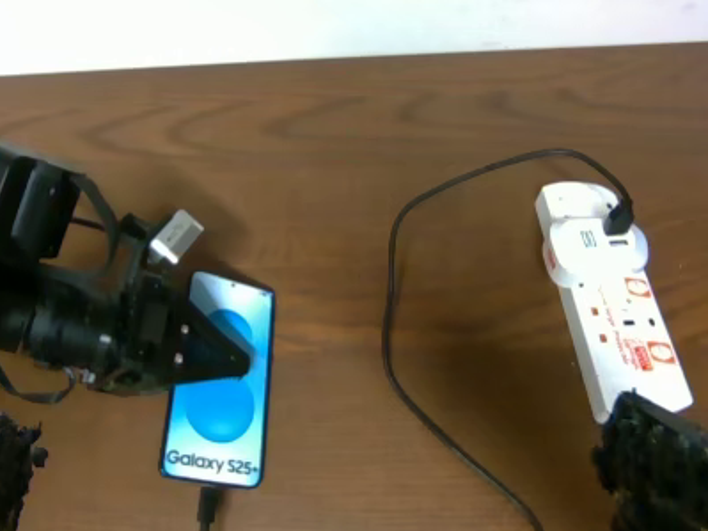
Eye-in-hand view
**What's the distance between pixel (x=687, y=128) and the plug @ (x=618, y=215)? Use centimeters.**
~21.6 centimeters

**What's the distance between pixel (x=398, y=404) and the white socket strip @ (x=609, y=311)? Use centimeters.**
~17.6 centimeters

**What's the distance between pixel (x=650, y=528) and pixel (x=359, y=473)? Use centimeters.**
~35.2 centimeters

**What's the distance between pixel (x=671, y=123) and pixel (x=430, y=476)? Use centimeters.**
~42.3 centimeters

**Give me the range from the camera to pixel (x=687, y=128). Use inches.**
~23.1 inches

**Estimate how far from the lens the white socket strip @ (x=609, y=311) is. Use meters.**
~0.459 meters

